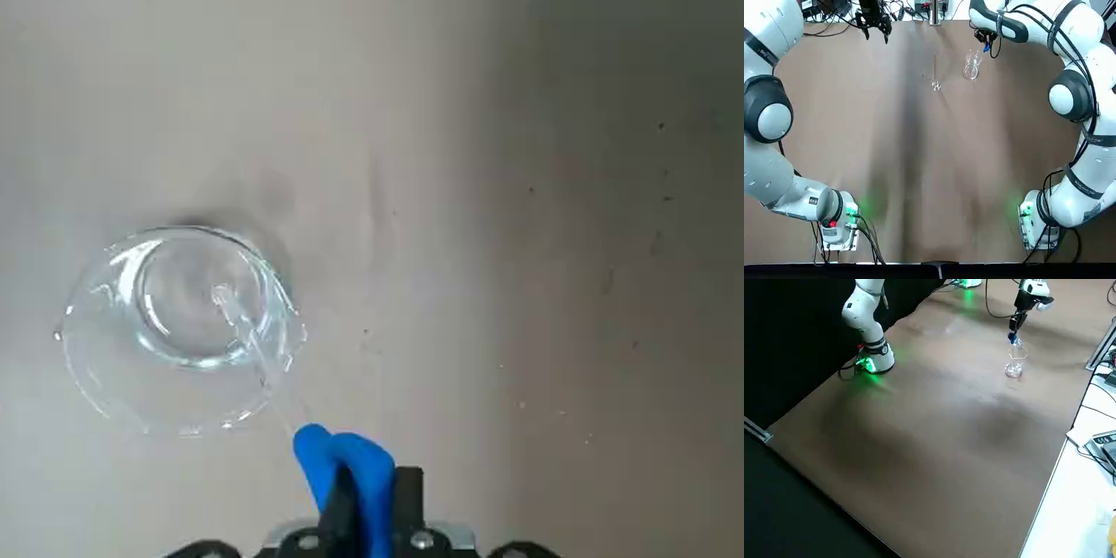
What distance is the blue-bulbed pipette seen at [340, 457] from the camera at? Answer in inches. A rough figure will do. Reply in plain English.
About 6in.
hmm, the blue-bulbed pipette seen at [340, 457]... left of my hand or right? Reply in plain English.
Should be left.
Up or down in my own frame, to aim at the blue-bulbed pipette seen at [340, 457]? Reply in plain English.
That's a move up.
